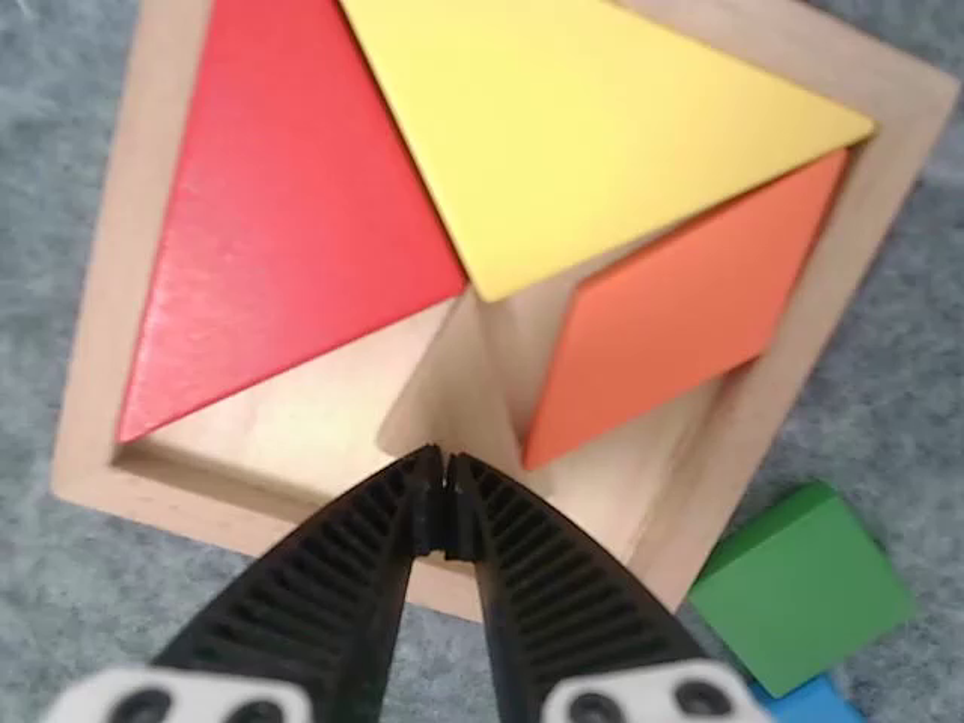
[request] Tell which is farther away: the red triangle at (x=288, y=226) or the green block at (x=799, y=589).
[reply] The green block
